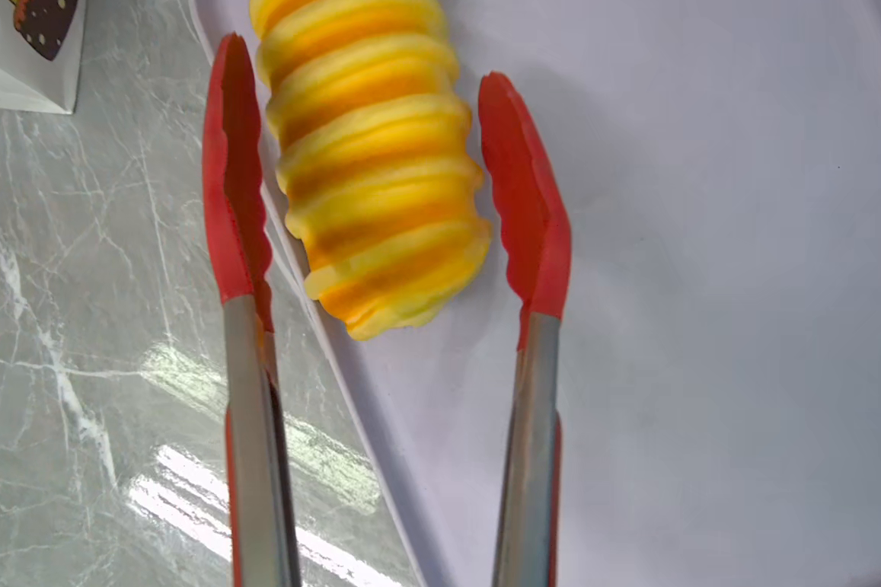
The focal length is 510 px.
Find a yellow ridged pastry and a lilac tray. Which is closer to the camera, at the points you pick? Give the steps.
Yellow ridged pastry: pixel (356, 59), depth ≈ 15.2 cm
Lilac tray: pixel (828, 401), depth ≈ 17.8 cm
Compare the depths: 15.2 < 17.8
Answer: yellow ridged pastry
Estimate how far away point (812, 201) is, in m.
0.18
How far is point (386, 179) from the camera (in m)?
0.15
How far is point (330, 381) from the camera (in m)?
0.20
